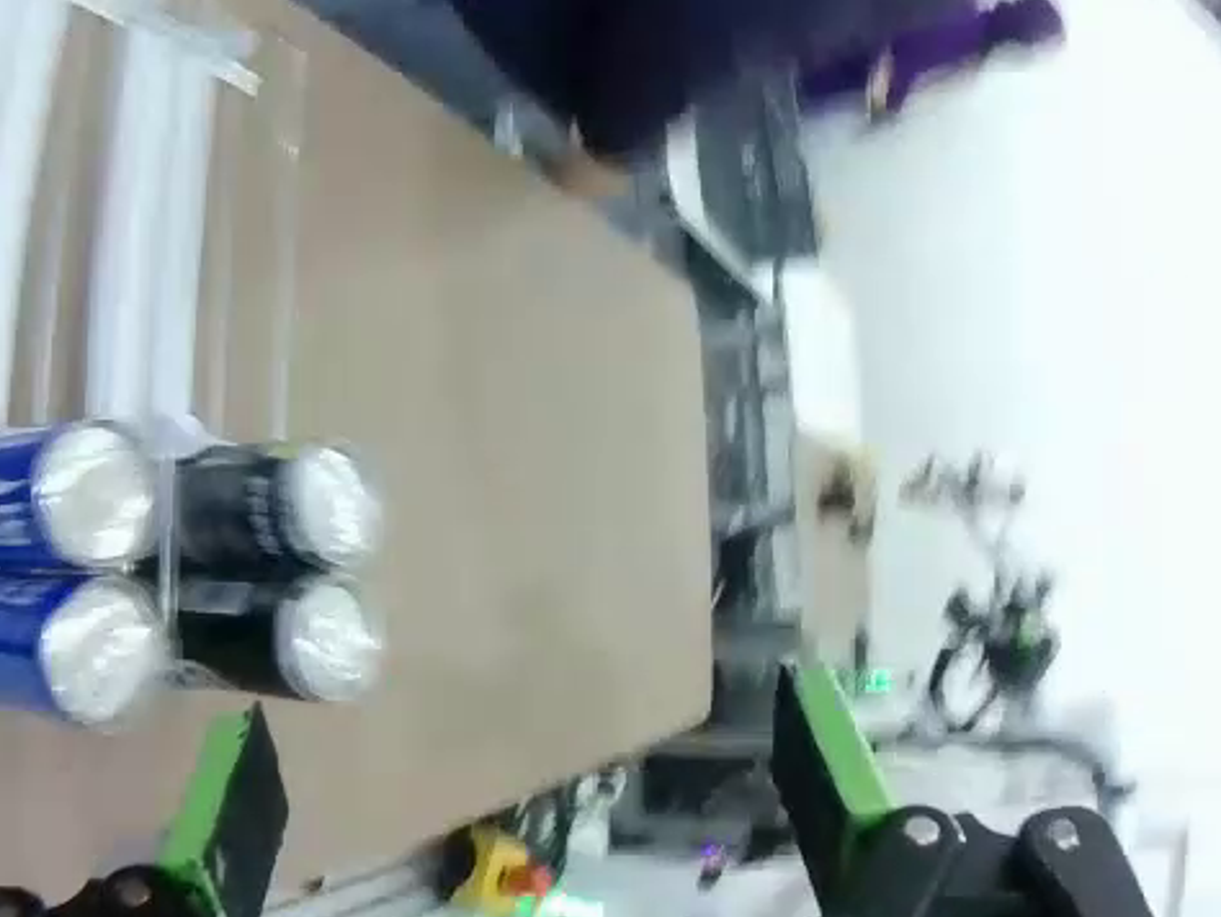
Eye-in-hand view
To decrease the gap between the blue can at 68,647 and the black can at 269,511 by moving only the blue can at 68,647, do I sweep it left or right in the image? Right.
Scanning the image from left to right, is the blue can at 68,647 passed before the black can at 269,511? Yes.
